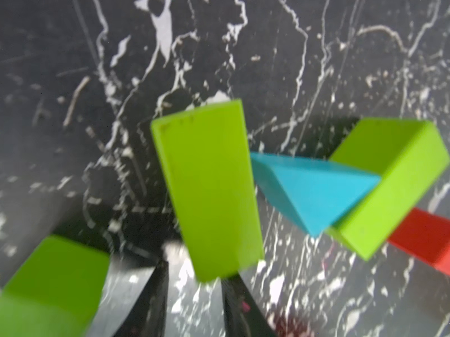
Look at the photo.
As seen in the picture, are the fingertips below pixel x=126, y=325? No.
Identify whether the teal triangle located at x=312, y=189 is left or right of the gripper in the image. Looks like right.
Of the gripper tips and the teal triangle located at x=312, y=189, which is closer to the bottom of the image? The gripper tips are closer to the bottom edge than the teal triangle located at x=312, y=189.
